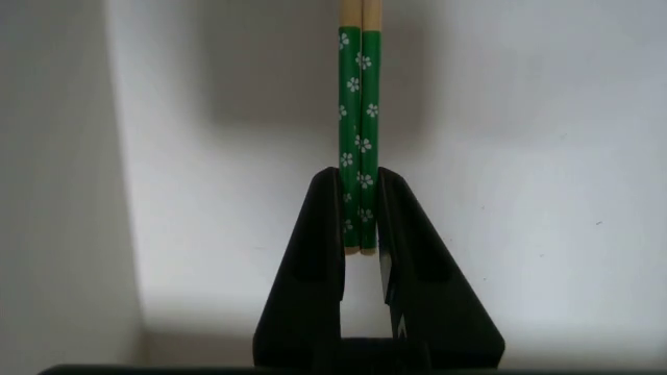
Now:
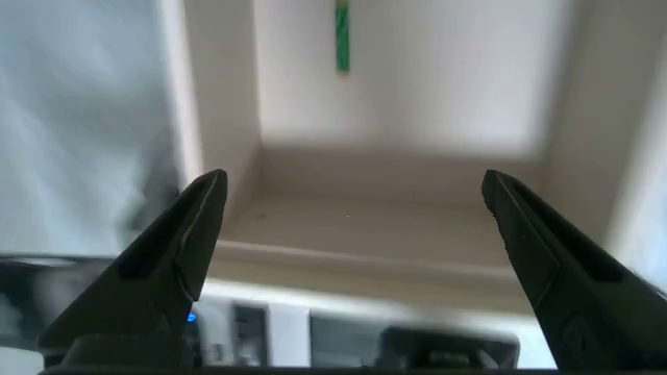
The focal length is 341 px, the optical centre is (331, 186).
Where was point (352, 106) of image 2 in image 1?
[357, 283]
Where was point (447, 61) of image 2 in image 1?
[565, 210]
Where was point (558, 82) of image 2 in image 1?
out of view
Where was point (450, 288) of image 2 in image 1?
out of view
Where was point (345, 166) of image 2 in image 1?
out of view
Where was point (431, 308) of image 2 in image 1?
out of view
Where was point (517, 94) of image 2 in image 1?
out of view
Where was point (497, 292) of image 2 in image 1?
out of view
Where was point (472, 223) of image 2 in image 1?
out of view
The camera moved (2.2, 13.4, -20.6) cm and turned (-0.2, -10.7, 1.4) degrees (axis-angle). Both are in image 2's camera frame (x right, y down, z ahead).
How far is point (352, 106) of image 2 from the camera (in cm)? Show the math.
In image 1: (357, 283)
Lens distortion: small
With the camera's turn undone = (357, 283) rotated by (0.2, 10.7, -1.4) degrees = (425, 283)
Disparity in y = 283 - 106 = 177 px
Pixels from centre = 283 - 186 = 97 px
Depth = (focal length * move down - pixels from centre * move ahead) / disparity = (341 * 13.4 - 97 * (-20.6)) / 177 = (4569.4 - (-1998.2)) / 177 = 6567.6 / 177 = 37.1 cm
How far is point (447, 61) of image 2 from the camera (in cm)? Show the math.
In image 1: (565, 210)
Lens distortion: small
With the camera's turn undone = (565, 210) rotated by (0.2, 10.7, -1.4) degrees = (674, 205)
Disparity in x = 674 - 447 = 227 px
Pixels from centre = 674 - 331 = 343 px
Depth = (focal length * move right - pixels from centre * move ahead) / disparity = (341 * 2.2 - 343 * (-20.6)) / 227 = (750.2 - (-7065.8)) / 227 = 7816 / 227 = 34.4 cm
